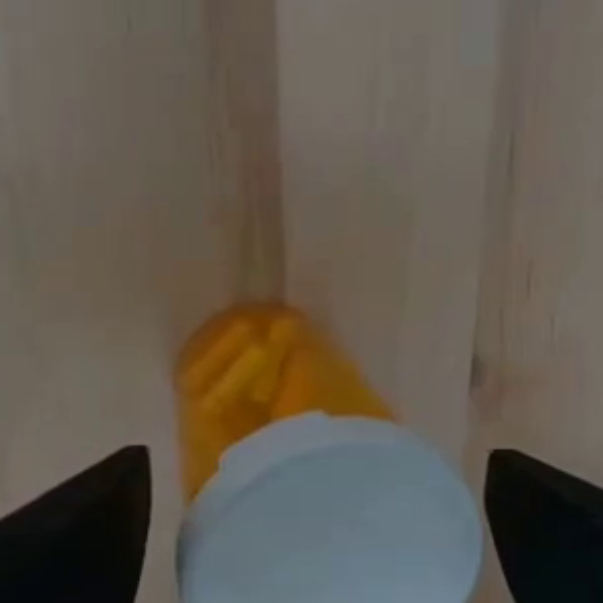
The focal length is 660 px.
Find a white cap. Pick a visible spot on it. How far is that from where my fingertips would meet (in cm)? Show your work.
Where the fingertips would meet: pixel (332, 485), depth ≈ 11.0 cm
White cap: pixel (332, 529), depth ≈ 9.1 cm
Forward = object depth − fingertip depth = 9.1 − 11.0 = -1.9 cm
Right of the fingertips ≈ -0.2 cm
Down from the fingertips ≈ 0.3 cm
Distance = √(forward² + right² + down²) = √((-1.9)² + (-0.2)² + 0.3²) = 1.9 cm
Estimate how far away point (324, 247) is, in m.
0.144
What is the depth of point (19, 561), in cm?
6.6
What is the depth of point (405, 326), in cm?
15.6
